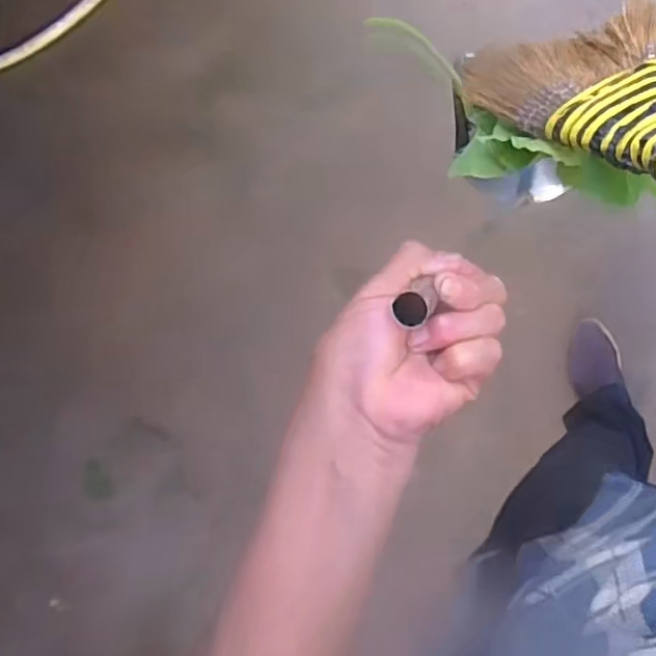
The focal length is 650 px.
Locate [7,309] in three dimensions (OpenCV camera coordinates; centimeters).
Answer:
(-84.6, -6.8, 202.3)

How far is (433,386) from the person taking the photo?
335 mm

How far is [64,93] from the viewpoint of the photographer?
6.042ft

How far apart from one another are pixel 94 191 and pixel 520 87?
55.29 inches

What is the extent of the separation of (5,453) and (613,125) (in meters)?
1.635

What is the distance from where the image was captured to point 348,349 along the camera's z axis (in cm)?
33.3

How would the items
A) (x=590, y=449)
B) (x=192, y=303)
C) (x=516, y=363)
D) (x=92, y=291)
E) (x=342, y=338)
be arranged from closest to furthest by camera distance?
(x=342, y=338)
(x=590, y=449)
(x=516, y=363)
(x=192, y=303)
(x=92, y=291)

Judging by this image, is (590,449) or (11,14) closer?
(590,449)

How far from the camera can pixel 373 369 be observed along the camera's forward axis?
32.9 centimetres

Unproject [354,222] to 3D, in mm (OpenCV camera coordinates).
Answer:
(71, -249, 1520)

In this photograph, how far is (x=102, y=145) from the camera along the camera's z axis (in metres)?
1.858

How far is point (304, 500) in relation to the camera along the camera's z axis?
0.336 m

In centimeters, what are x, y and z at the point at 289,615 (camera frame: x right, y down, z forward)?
(-1.4, 13.4, 33.8)

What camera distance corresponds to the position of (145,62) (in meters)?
1.705

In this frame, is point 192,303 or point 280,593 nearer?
point 280,593

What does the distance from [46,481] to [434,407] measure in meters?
1.603

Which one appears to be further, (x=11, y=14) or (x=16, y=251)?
(x=16, y=251)

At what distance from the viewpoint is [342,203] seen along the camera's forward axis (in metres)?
1.532

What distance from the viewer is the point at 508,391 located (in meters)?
1.385

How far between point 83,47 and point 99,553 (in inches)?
49.37

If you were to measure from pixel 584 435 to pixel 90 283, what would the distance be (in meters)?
1.393

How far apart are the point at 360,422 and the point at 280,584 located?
0.084m

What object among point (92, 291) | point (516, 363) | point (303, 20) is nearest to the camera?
point (516, 363)
